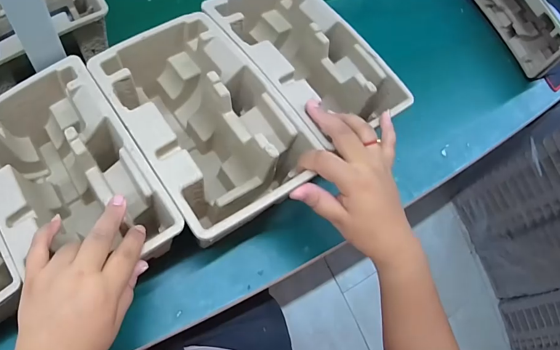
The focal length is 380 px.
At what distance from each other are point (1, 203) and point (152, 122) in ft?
0.512

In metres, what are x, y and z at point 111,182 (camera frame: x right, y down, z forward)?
(-0.156, 0.004, 0.329)

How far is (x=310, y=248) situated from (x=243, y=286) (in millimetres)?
92

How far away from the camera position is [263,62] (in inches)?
14.93

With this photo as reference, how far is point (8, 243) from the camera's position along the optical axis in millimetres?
252

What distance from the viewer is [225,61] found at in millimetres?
378

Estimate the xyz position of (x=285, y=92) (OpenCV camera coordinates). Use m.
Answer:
(0.008, -0.082, 0.373)

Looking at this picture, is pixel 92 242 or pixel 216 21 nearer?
pixel 92 242

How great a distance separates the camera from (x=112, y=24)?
67.2 centimetres

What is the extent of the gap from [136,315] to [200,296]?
0.072 metres

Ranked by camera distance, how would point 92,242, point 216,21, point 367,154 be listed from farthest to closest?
point 216,21, point 367,154, point 92,242

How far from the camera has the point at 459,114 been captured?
58.3cm

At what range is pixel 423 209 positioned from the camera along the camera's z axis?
4.449ft

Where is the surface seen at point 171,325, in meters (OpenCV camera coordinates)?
(-0.109, 0.155, 0.356)

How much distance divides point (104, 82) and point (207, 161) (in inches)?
6.06

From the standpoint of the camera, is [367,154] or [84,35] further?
[84,35]

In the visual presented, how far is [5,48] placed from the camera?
1.094ft

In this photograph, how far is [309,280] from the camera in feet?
3.852

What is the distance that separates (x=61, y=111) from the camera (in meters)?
0.356

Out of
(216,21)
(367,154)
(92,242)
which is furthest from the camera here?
(216,21)

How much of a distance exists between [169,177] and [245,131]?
0.098 meters

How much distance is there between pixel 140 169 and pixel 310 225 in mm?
217
